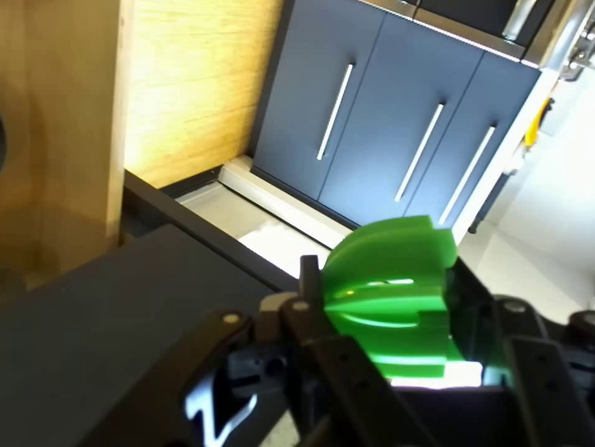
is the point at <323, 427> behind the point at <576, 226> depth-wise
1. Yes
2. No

2. No

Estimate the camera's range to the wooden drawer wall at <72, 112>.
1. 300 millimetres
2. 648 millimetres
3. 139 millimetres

1. 300 millimetres

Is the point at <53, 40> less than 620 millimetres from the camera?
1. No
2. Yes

2. Yes

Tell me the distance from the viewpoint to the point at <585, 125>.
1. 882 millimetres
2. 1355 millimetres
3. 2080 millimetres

3. 2080 millimetres

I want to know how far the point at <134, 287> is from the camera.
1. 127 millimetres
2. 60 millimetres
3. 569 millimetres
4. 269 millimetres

4. 269 millimetres

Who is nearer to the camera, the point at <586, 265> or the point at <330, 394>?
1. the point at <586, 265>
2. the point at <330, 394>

2. the point at <330, 394>

